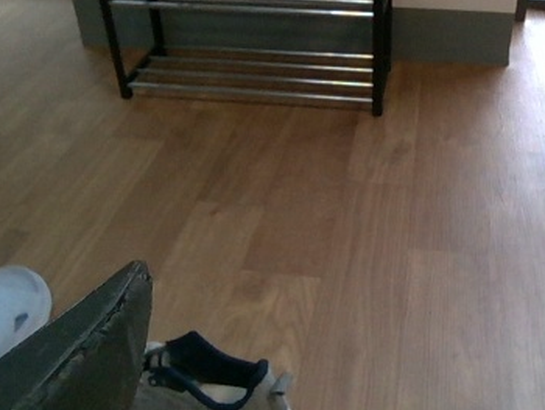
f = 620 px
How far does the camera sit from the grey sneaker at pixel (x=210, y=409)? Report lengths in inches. The grey sneaker at pixel (x=210, y=409) sits about 23 inches away.
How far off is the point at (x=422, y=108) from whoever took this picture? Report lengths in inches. The camera is 44 inches from the point at (x=422, y=108).
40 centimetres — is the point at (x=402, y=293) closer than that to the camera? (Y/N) N
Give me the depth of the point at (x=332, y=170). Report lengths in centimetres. Its depth is about 97 centimetres.
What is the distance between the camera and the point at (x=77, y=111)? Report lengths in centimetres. Depth: 116 centimetres.
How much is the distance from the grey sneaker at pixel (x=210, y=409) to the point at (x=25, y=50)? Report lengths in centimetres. They're about 105 centimetres apart.
